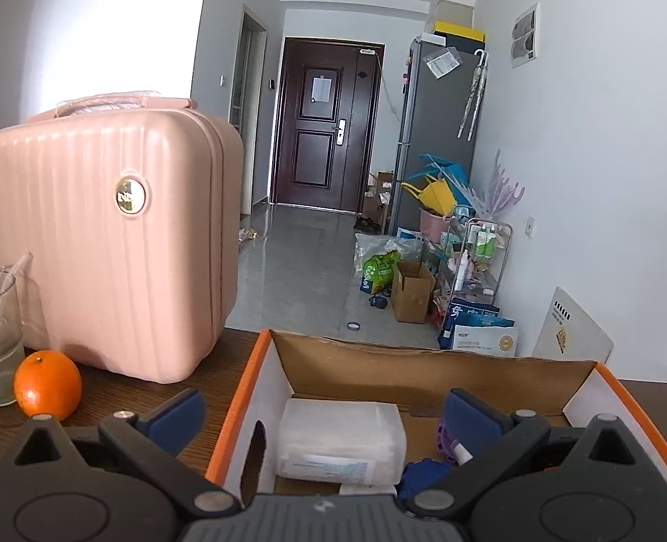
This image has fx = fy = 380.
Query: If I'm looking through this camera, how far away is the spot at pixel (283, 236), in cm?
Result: 343.6 cm.
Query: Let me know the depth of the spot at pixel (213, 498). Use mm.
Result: 56 mm.
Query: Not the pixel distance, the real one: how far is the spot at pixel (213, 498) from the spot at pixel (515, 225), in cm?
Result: 191.4 cm.
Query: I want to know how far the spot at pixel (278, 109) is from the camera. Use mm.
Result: 4184 mm.
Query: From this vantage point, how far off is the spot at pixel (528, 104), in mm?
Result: 1611 mm.
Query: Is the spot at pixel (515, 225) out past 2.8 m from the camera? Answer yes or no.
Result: No.
